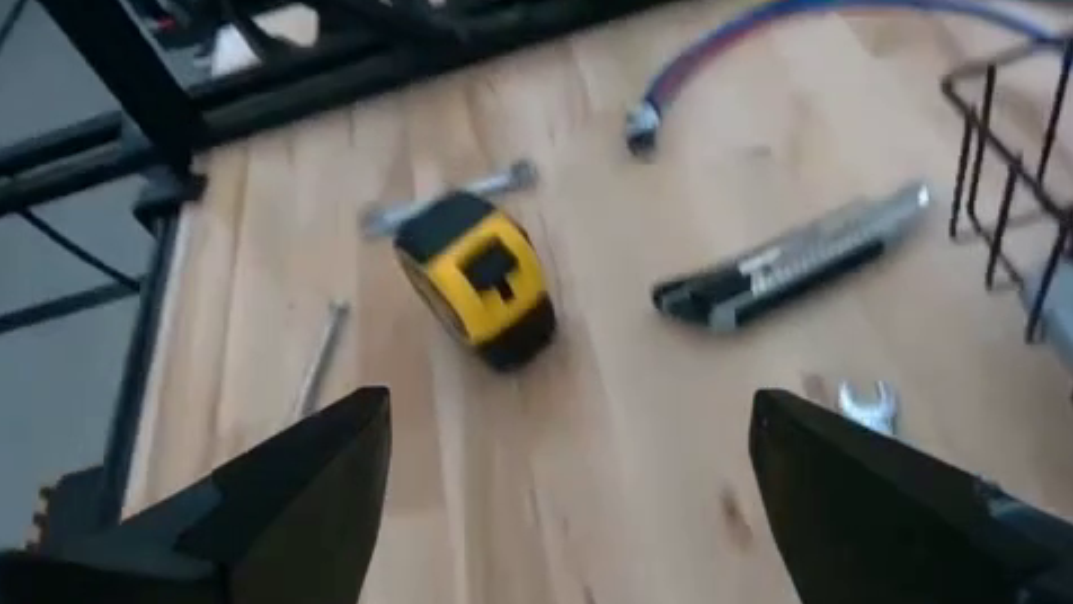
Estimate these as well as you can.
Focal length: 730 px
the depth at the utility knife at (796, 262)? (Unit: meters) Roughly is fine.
0.36 m
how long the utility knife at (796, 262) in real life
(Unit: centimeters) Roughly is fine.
15 cm
